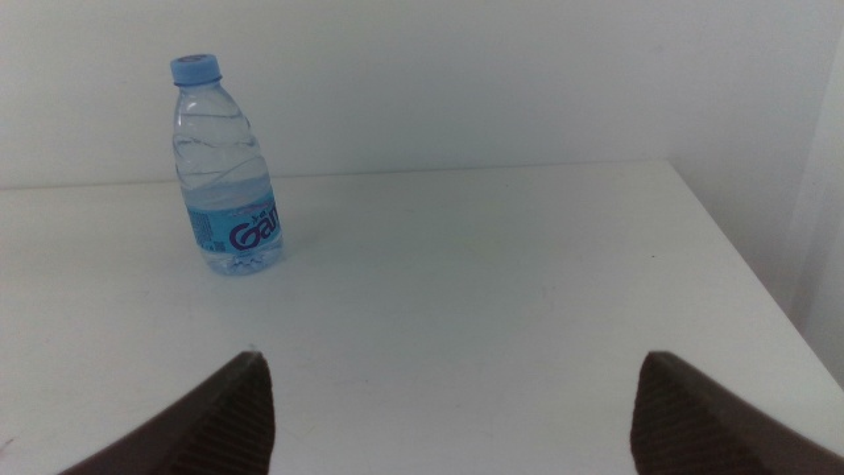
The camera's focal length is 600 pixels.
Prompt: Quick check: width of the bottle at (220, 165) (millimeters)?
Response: I'd put it at 61 mm.

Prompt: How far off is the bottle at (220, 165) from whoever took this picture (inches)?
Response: It's 17.3 in away.

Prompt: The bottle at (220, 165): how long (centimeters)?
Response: 16.9 cm end to end.

